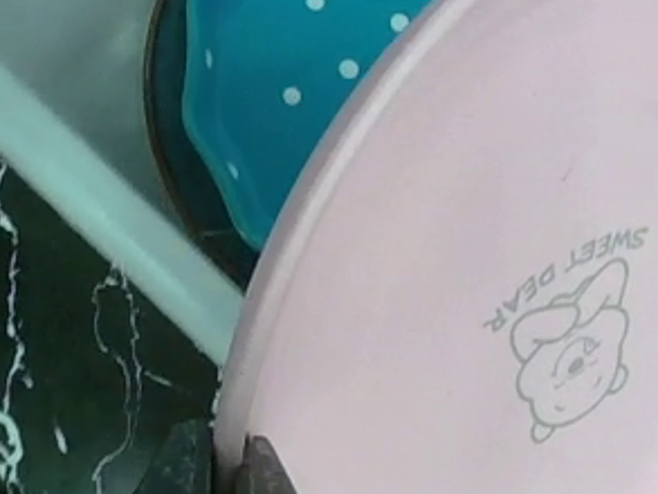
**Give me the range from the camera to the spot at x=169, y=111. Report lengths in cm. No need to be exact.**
35 cm

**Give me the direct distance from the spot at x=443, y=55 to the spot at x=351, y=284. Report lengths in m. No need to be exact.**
0.04 m

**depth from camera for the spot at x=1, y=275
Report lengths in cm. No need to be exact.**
35 cm

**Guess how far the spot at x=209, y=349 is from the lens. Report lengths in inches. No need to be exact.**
10 in

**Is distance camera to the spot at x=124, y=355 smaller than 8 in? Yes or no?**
no

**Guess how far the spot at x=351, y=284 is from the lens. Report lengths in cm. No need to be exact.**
15 cm

